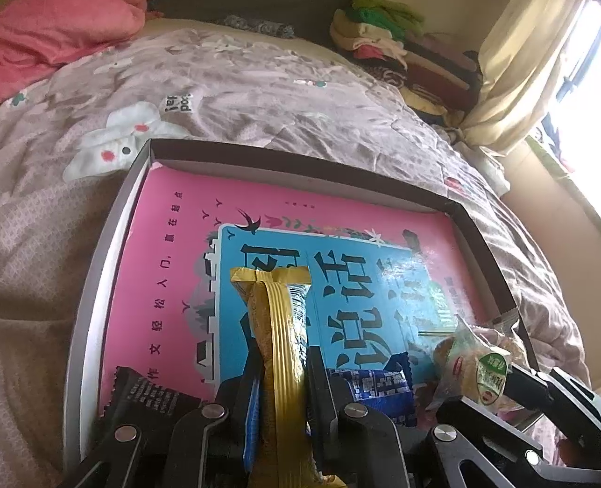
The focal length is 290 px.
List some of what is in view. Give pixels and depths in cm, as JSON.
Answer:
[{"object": "black wrapper", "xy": [143, 395], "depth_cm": 8.6}, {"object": "yellow bar", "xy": [281, 335], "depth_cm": 10.3}]

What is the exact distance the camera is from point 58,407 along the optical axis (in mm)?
79

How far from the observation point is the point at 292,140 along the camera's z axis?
1.044 ft

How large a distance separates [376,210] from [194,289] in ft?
0.564

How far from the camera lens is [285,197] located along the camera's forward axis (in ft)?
0.729

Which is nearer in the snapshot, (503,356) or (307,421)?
(307,421)

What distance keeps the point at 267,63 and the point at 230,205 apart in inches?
20.98

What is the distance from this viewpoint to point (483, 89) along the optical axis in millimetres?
1317

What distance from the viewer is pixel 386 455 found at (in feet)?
0.176

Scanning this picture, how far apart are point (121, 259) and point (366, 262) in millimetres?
162

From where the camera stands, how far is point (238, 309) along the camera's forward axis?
15.0cm

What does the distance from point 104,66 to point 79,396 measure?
0.544 m

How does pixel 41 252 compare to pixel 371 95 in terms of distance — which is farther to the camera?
pixel 371 95

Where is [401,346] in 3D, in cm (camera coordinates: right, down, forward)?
(6.5, 6.3, 16.7)

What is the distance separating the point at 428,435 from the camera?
0.061 meters

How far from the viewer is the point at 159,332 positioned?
126 mm

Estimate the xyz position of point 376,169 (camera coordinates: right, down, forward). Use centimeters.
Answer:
(9.3, -9.4, 34.2)

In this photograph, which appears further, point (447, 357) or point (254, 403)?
point (447, 357)
